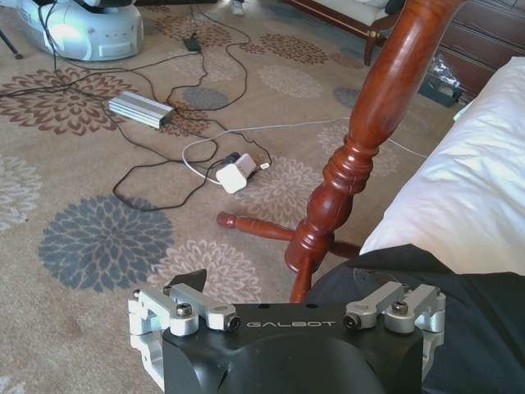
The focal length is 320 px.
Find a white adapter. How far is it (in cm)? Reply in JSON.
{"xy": [234, 174], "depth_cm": 119.4}
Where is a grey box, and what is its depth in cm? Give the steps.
Position in the image: (143, 110)
Edges: (111, 98), (166, 118)
Size in the image = sqrt((166 - 111)^2 + (118 - 98)^2) = 59 px
Actual size ≈ 25.8 cm
Depth = focal length * actual size / size in the image = 320 * 25.8 / 59 = 139.9 cm
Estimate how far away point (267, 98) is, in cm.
190.4
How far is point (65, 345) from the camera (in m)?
0.762
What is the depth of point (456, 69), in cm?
264.0
